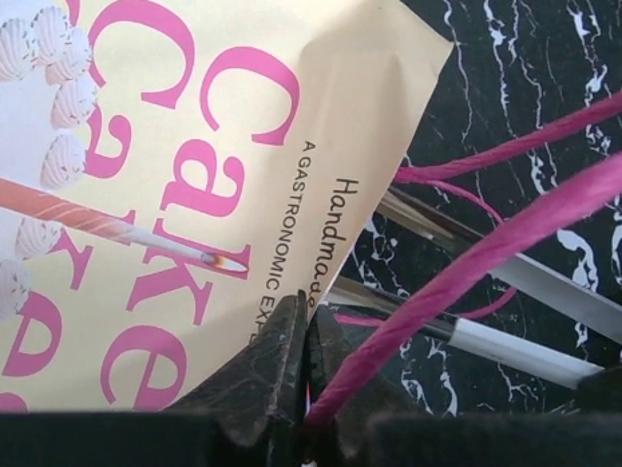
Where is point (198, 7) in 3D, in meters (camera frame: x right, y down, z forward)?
(-0.032, -0.064, 0.164)

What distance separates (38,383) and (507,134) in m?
0.301

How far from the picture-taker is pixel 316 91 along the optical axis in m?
0.156

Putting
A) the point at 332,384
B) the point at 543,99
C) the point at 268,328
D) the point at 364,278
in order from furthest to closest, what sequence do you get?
the point at 543,99, the point at 364,278, the point at 268,328, the point at 332,384

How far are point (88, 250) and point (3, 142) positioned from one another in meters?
0.033

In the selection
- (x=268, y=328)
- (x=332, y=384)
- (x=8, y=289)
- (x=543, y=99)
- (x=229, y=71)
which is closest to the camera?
(x=332, y=384)

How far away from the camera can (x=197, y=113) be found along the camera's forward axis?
0.530 ft

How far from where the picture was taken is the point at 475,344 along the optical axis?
8.37 inches

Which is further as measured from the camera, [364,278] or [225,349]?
[364,278]

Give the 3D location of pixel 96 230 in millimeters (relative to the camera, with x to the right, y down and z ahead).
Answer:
(-55, -1, 147)

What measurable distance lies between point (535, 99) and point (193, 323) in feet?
0.962

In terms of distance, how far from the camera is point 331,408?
0.272 feet

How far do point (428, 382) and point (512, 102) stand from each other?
0.588 feet

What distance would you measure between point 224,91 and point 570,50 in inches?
11.57

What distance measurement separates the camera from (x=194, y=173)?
159 millimetres

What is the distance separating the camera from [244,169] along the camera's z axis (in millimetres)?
159

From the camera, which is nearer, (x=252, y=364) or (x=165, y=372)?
(x=252, y=364)

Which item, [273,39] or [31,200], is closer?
[31,200]

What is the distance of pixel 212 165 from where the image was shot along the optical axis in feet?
0.524

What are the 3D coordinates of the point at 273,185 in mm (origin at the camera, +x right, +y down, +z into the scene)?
(-10, -13, 156)

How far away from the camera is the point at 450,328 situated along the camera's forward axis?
0.703 feet

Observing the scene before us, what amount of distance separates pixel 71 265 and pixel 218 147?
0.050 meters

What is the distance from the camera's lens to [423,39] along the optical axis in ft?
0.483
